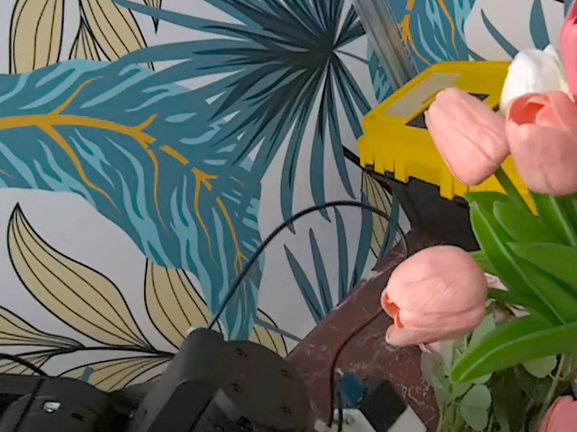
Input: What's the real length of the pink tulip at 466,128, longest dimension?
a. 4.1 centimetres
b. 8.8 centimetres
Output: a
Input: Work out how far the pink tulip at 466,128 is from the camera's viewpoint.
a. 27.0 centimetres
b. 12.8 centimetres
Output: a
